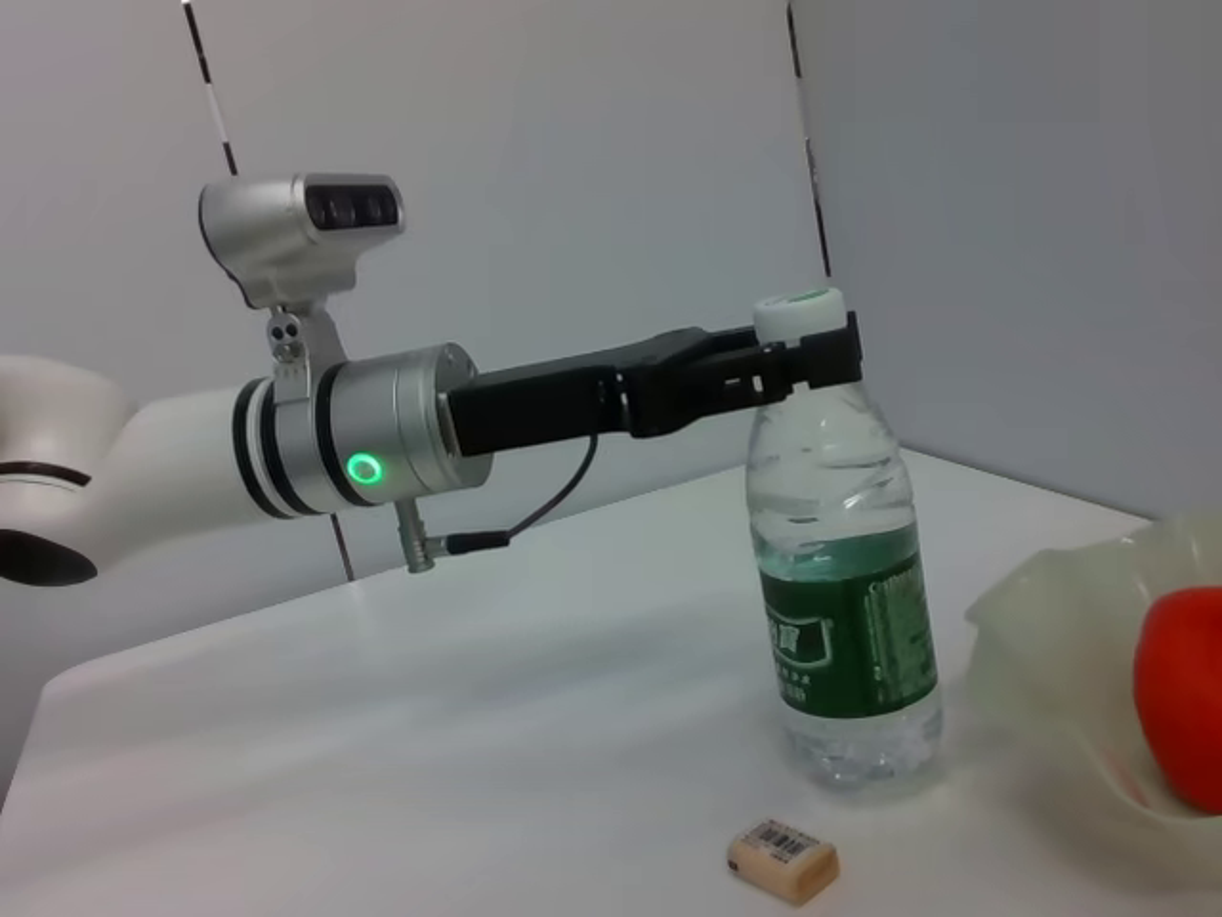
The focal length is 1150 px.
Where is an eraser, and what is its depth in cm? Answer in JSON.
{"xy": [783, 860], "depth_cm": 38.0}
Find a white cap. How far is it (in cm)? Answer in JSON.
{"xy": [799, 312], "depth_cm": 38.8}
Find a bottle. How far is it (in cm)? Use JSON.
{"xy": [841, 593], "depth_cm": 40.3}
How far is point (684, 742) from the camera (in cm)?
48.5
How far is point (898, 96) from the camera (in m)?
0.742
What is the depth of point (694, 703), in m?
0.515
